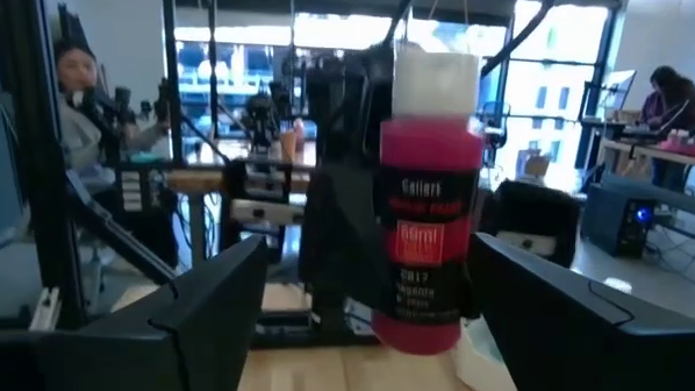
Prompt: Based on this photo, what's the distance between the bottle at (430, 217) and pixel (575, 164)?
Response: 5.32 meters

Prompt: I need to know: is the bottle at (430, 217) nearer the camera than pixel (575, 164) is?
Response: yes

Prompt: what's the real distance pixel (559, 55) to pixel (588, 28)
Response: 0.39 meters

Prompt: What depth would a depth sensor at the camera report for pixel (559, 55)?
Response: 4.50 meters

